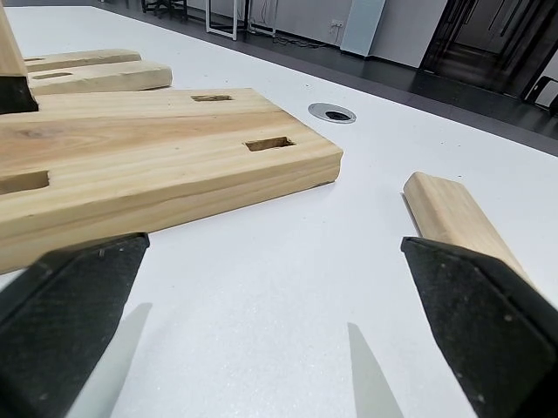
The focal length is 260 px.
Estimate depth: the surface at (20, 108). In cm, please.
Approximately 15.8 centimetres
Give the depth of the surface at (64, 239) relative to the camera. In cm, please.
Approximately 11.7 centimetres
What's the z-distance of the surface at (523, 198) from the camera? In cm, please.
Approximately 23.1 centimetres
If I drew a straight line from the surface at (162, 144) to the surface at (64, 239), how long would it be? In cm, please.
Approximately 7.2 centimetres
